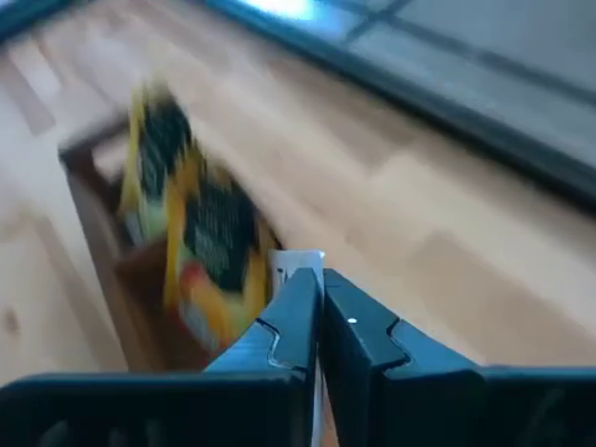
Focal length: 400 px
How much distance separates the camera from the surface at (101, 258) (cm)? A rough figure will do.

20 centimetres or so.

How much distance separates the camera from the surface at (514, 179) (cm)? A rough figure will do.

24 centimetres or so.

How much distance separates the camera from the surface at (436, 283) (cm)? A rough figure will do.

21 centimetres or so.

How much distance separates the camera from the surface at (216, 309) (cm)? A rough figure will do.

16 centimetres or so.

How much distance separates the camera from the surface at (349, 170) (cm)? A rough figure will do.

26 centimetres or so.

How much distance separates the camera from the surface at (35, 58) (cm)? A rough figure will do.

43 centimetres or so.

